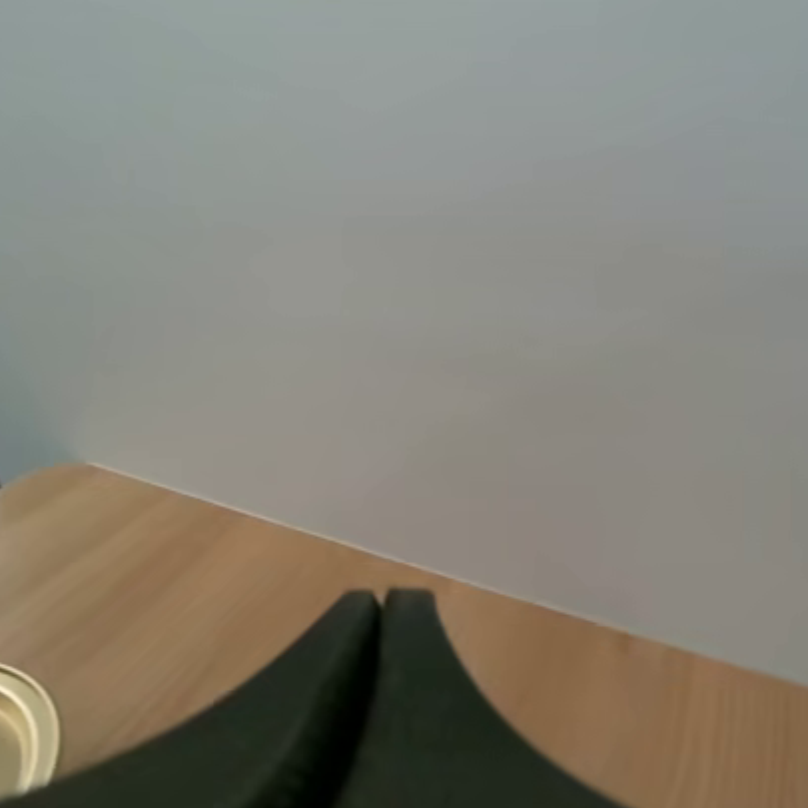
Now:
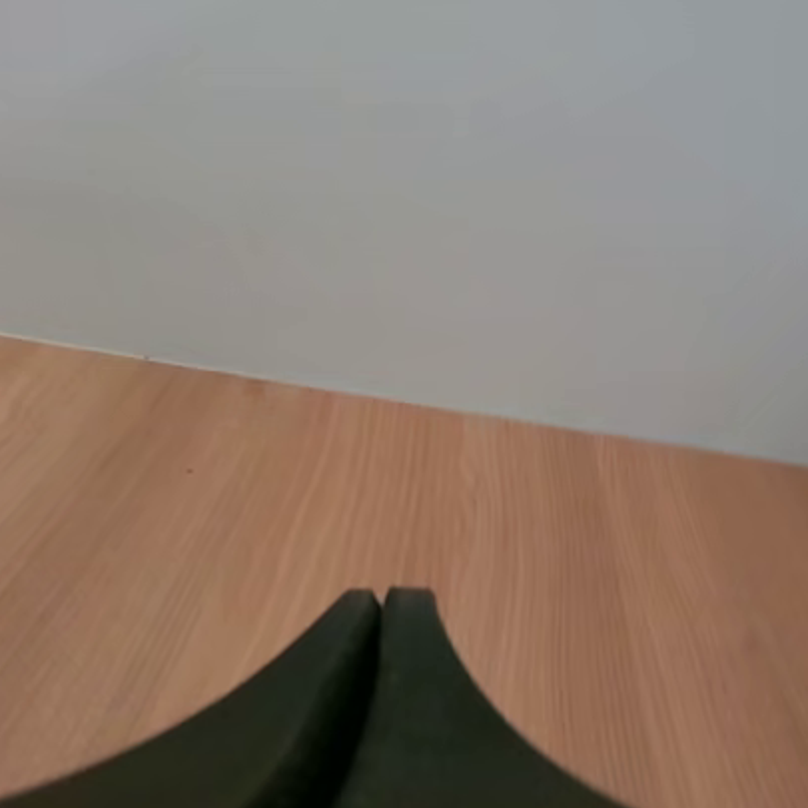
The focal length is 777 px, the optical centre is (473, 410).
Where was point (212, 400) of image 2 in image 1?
[582, 654]
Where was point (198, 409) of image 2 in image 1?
[571, 665]
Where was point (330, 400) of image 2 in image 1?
[685, 662]
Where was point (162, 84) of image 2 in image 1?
[562, 409]
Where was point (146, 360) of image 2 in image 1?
[527, 601]
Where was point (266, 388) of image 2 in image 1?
[628, 643]
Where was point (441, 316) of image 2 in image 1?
[799, 605]
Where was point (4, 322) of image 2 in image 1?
[422, 559]
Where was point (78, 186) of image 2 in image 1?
[488, 473]
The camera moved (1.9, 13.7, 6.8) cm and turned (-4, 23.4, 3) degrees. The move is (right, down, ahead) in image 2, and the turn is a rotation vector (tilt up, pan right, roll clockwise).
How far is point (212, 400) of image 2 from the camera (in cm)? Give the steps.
Match in image 1: (582, 654)
Lens distortion: small
Without the rotation = (582, 654) rotated by (4, -23.4, -3) degrees = (271, 602)
Parallax in y = 602 - 400 = 202 px
Pixels from centre = 602 - 410 = 192 px
Depth = (focal length * move down - pixels from centre * move ahead) / parallax = (777 * 13.7 - 192 * 6.8) / 202 = (10644.9 - 1305.6) / 202 = 9339.3 / 202 = 46.2 cm
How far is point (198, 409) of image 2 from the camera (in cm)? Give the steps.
Match in image 1: (571, 665)
Lens distortion: small
Without the rotation = (571, 665) rotated by (4, -23.4, -3) degrees = (261, 615)
Parallax in y = 615 - 409 = 206 px
Pixels from centre = 615 - 410 = 205 px
Depth = (focal length * move down - pixels from centre * move ahead) / parallax = (777 * 13.7 - 205 * 6.8) / 206 = (10644.9 - 1394) / 206 = 9250.9 / 206 = 44.9 cm
